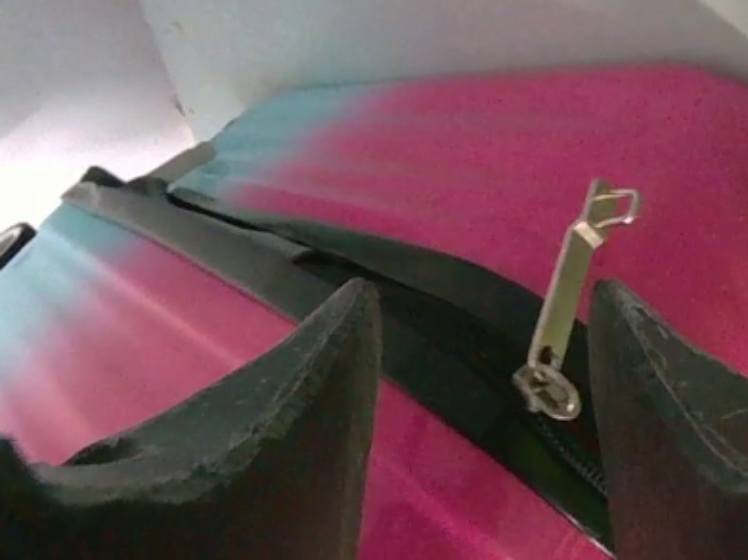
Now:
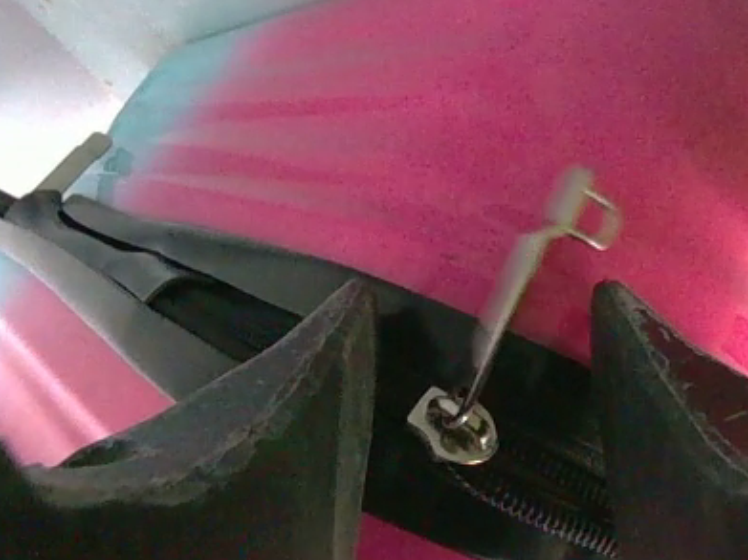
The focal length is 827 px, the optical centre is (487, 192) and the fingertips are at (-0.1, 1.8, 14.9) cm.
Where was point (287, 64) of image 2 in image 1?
[407, 116]
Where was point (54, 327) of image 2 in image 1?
[179, 280]
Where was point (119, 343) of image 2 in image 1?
[262, 294]
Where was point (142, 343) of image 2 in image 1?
[290, 295]
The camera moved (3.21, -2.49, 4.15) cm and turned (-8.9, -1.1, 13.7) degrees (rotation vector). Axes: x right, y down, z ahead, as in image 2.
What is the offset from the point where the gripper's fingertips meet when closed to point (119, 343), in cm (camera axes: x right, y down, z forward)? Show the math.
Same point in image 1: (262, 294)
Lens distortion: small
Without the rotation = (262, 294) rotated by (8.9, 1.1, -13.7) degrees = (296, 214)
Shift in x = 296 - 119 = 177 px
Pixels from centre = 296 - 487 = -191 px
Depth = (focal length * move right - pixels from centre * move ahead) / shift = (827 * 3.21 - (-191) * 4.15) / 177 = (2654.67 - (-792.65)) / 177 = 3447.32 / 177 = 19.5 cm
Right of the camera = (x - centre x) * depth / focal length = (119 - 487) * 19.5 / 827 = -8.7 cm
Down from the camera = (y - centre y) * depth / focal length = (343 - 192) * 19.5 / 827 = 3.6 cm
Offset = (right, down, depth) - fingertips = (-8.7, 3.6, 19.5) - (-0.1, 1.8, 14.9) = (-8.6, 1.8, 4.6) cm
Would closing now pinch that exact spot? no
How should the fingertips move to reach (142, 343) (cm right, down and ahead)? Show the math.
Same point in image 1: (290, 295)
Lens distortion: small
Without the rotation = (290, 295) rotated by (8.9, 1.1, -13.7) degrees = (323, 208)
Shift in x = 323 - 142 = 181 px
Pixels from centre = 323 - 487 = -164 px
Depth = (focal length * move right - pixels from centre * move ahead) / shift = (827 * 3.21 - (-164) * 4.15) / 181 = (2654.67 - (-680.6)) / 181 = 3335.27 / 181 = 18.4 cm
Right of the camera = (x - centre x) * depth / focal length = (142 - 487) * 18.4 / 827 = -7.7 cm
Down from the camera = (y - centre y) * depth / focal length = (343 - 192) * 18.4 / 827 = 3.4 cm
Offset = (right, down, depth) - fingertips = (-7.7, 3.4, 18.4) - (-0.1, 1.8, 14.9) = (-7.6, 1.6, 3.5) cm
Would closing now pinch that exact spot? no
